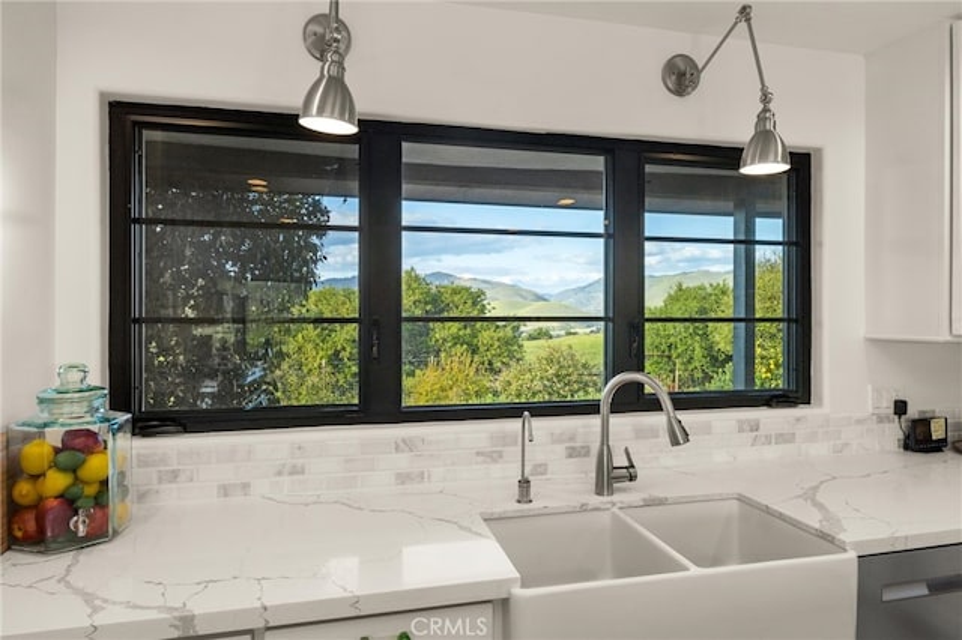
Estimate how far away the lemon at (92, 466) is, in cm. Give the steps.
Edges: (76, 472), (108, 472)
True size ≈ 7.4 cm
Apparent size = 108 - 76 = 32 px
Focal length ≈ 590 px
Depth = focal length * true size / apparent size = 590 * 7.4 / 32 = 136.4 cm
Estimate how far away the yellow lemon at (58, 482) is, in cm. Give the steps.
Edges: (37, 481), (74, 481)
True size ≈ 8.2 cm
Apparent size = 74 - 37 = 37 px
Depth = focal length * true size / apparent size = 590 * 8.2 / 37 = 130.8 cm
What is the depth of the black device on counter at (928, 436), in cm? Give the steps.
Edges: (903, 434), (948, 434)
True size ≈ 16.9 cm
Apparent size = 948 - 903 = 45 px
Depth = focal length * true size / apparent size = 590 * 16.9 / 45 = 221.6 cm
